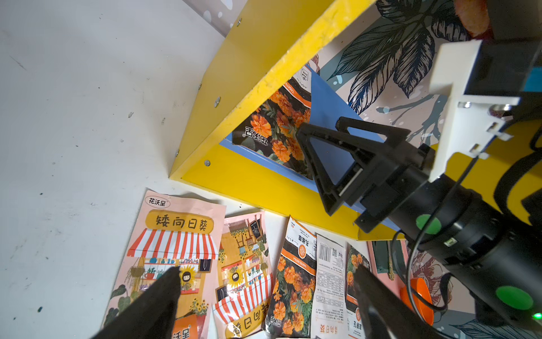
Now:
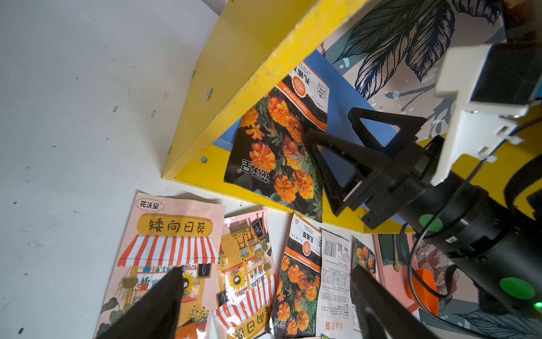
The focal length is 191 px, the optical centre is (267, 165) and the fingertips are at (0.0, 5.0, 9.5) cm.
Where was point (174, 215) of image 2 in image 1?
[179, 212]
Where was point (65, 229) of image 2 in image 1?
[82, 219]
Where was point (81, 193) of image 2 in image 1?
[97, 189]
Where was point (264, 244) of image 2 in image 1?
[261, 245]
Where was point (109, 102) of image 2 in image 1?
[124, 109]
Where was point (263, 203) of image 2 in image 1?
[261, 205]
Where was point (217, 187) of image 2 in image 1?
[219, 188]
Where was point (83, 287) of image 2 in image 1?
[96, 273]
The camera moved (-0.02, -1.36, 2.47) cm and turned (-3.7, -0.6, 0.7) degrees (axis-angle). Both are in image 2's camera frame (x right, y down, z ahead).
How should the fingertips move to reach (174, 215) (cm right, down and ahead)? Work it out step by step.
In image 1: (179, 212)
Lens distortion: small
With the camera's turn undone = (179, 212) rotated by (3.7, 0.6, -0.7) degrees = (183, 200)
Parallax in y = 200 - 215 = -15 px
Pixels from centre = 200 - 165 = 35 px
Depth = (focal length * move down - pixels from centre * move ahead) / parallax = (191 * (-1.36) - 35 * 2.47) / (-15) = (-259.76 - 86.45) / (-15) = -346.21 / (-15) = 23.1 cm
Right of the camera ≈ -11.3 cm
Down from the camera ≈ 5.7 cm
Offset = (right, down, depth) - fingertips = (-11.3, 5.7, 23.1) - (0.0, 5.0, 9.5) = (-11.3, 0.7, 13.6) cm
Between the fingers? no
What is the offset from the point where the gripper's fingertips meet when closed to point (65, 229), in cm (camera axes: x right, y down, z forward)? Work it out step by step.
In image 1: (82, 219)
Lens distortion: small
With the camera's turn undone = (82, 219) rotated by (3.7, 0.6, -0.7) degrees = (89, 208)
Parallax in x = 89 - 65 = 24 px
Pixels from centre = 89 - 267 = -178 px
Depth = (focal length * move right - pixels from centre * move ahead) / parallax = (191 * (-0.02) - (-178) * 2.47) / 24 = (-3.82 - (-439.66)) / 24 = 435.84 / 24 = 18.2 cm
Right of the camera ≈ -19.4 cm
Down from the camera ≈ 5.7 cm
Offset = (right, down, depth) - fingertips = (-19.4, 5.7, 18.2) - (0.0, 5.0, 9.5) = (-19.4, 0.7, 8.7) cm
Between the fingers? no
